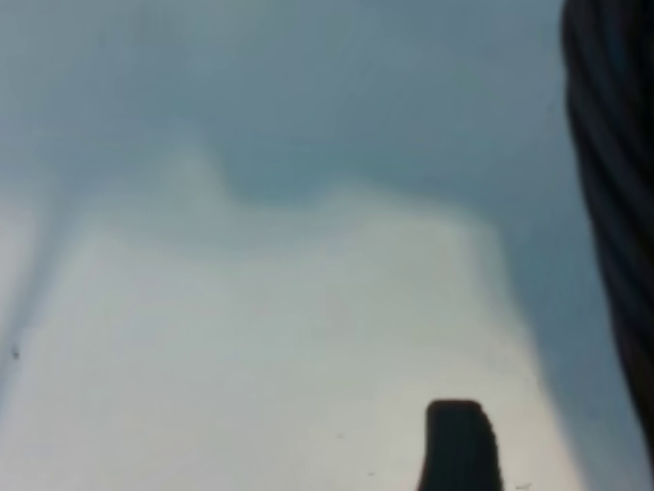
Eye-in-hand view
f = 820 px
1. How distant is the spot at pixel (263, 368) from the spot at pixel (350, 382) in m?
0.014 metres
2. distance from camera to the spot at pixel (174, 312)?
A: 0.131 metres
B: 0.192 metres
A
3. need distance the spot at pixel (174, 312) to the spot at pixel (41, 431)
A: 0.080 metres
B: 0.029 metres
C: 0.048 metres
B
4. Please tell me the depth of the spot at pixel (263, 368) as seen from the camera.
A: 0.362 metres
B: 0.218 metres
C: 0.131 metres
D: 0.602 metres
C
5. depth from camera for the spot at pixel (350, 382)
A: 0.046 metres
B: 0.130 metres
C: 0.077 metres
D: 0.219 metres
B
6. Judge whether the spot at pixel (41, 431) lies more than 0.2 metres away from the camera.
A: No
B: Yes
A
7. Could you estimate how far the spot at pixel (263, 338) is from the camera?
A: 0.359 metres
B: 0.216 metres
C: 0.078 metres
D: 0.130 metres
D
